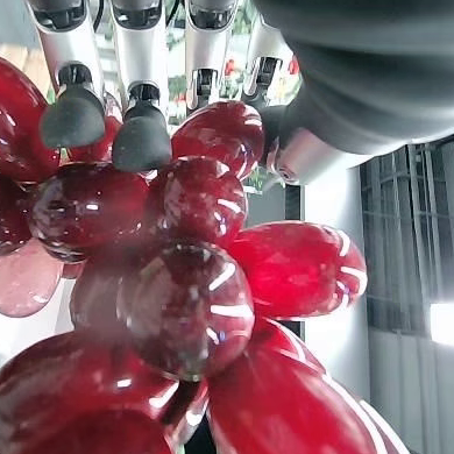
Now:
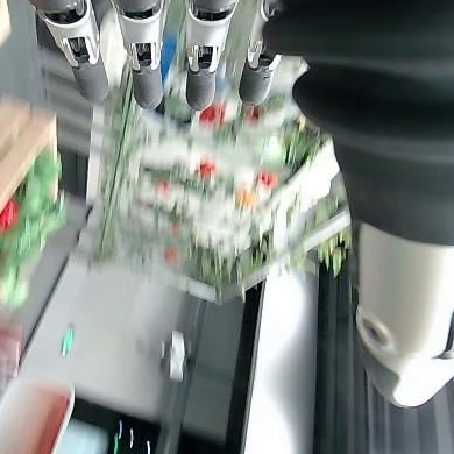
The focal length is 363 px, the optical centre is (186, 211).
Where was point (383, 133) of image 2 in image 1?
on the gripper
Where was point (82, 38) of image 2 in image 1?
moved
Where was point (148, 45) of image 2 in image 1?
moved
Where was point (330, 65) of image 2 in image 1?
on the gripper
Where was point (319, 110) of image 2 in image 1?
on the gripper
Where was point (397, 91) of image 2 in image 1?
on the gripper
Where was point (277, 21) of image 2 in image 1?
on the gripper
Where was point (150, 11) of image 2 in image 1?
on the gripper
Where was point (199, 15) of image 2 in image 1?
on the gripper
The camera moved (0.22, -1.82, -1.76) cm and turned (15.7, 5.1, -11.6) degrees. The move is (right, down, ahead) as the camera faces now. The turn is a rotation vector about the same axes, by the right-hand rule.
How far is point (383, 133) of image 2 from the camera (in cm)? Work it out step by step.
Same point in image 1: it moves with the camera, so can't triangulate
Depth by eye ≈ 6.7 cm
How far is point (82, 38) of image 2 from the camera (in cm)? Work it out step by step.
Same point in image 1: it moved, so can't triangulate
Depth by eye ≈ 12.8 cm
